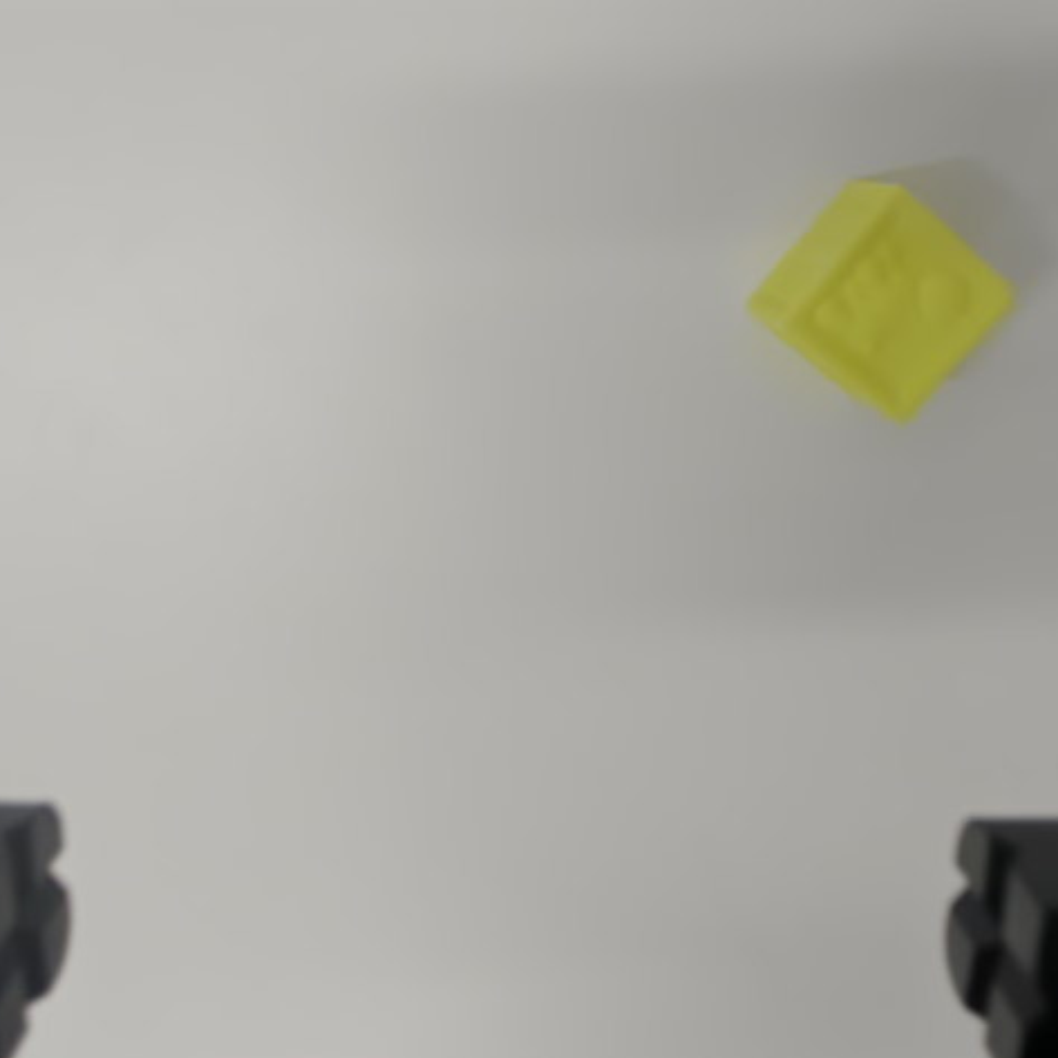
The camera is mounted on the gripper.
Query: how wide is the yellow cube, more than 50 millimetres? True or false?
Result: true
